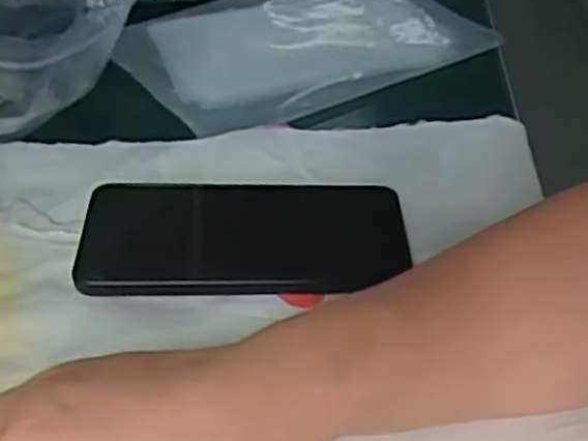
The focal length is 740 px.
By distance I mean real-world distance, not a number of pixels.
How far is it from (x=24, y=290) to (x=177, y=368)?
6.19 inches

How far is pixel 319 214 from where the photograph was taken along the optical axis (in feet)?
1.36

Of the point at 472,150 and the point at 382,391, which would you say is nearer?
the point at 382,391

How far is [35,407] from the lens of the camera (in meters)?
0.23

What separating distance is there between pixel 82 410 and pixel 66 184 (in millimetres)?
244

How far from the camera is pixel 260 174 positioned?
1.498ft

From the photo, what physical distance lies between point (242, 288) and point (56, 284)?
9.4 cm

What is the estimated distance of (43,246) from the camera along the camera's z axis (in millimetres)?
401

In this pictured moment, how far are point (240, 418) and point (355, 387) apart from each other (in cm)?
4.0

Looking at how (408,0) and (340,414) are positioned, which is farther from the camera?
(408,0)

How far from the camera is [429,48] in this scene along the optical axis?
0.57 m

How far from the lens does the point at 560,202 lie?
31.4cm

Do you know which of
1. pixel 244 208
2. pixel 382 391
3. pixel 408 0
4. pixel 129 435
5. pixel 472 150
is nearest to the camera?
pixel 129 435

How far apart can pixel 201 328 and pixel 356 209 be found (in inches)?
4.50

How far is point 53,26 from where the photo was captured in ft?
2.13

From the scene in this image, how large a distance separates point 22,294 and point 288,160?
173 mm

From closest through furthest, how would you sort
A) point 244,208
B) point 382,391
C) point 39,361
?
point 382,391, point 39,361, point 244,208

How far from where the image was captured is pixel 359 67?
0.55 metres

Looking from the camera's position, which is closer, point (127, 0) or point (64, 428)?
point (64, 428)

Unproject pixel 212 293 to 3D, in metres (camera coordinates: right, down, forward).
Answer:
(-0.039, 0.035, 0.361)

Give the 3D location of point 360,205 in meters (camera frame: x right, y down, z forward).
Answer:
(0.038, -0.008, 0.416)

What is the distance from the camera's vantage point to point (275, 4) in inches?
24.31

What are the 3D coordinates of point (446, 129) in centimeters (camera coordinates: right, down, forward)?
(10.1, -6.0, 48.7)
